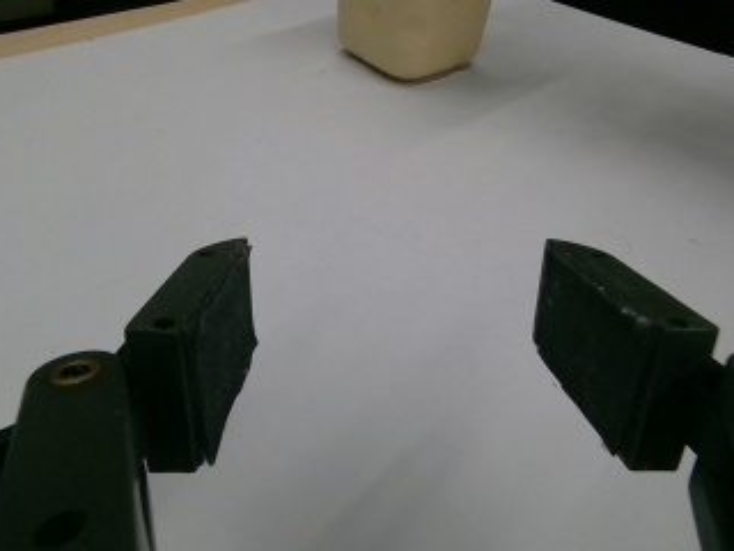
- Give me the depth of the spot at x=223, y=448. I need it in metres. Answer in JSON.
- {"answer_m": 0.15}
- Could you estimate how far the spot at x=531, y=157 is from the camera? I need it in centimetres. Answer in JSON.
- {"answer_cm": 28}
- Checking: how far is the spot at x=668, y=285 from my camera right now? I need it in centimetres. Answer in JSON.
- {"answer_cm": 22}
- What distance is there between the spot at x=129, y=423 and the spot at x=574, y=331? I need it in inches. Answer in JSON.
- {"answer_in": 3}
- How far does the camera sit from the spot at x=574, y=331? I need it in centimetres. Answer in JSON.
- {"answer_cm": 9}
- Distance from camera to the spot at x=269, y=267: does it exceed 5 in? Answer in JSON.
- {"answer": true}
